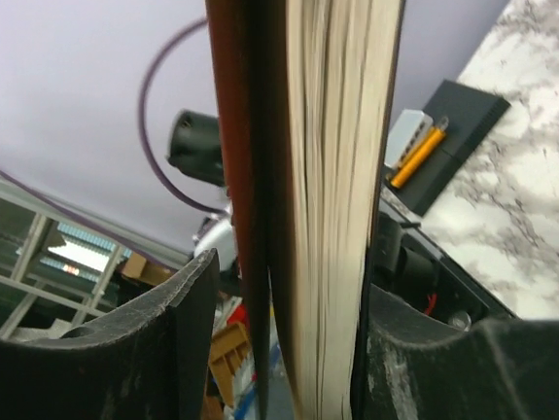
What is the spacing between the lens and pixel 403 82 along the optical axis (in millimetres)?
695

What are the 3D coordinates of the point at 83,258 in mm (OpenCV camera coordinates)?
(-1254, 307, 2433)

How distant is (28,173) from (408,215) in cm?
64.1

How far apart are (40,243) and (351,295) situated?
106.61 inches

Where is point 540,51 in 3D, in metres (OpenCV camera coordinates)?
(0.360, -0.220, 0.515)

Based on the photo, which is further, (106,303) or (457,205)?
(106,303)

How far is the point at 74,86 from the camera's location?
60.6 cm

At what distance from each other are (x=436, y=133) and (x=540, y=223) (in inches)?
8.56

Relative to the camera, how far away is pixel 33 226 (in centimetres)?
220.5

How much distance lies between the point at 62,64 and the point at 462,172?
2.073ft

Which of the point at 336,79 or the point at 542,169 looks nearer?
the point at 336,79

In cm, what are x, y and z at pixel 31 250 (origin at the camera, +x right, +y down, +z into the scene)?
(-145.0, 23.6, 222.3)

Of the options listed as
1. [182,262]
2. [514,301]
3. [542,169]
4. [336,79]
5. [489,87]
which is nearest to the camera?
[336,79]

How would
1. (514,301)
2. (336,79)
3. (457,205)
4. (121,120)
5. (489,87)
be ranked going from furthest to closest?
1. (121,120)
2. (489,87)
3. (457,205)
4. (514,301)
5. (336,79)

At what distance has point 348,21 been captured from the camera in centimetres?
6.3

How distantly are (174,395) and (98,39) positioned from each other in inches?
25.26

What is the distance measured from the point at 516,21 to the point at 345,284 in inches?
27.22

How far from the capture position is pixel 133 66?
609 mm

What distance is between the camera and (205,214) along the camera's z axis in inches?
27.75

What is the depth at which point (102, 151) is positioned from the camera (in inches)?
25.52

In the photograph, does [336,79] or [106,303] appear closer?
[336,79]

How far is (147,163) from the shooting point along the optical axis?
66.5 cm

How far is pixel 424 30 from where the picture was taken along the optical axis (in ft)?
2.176
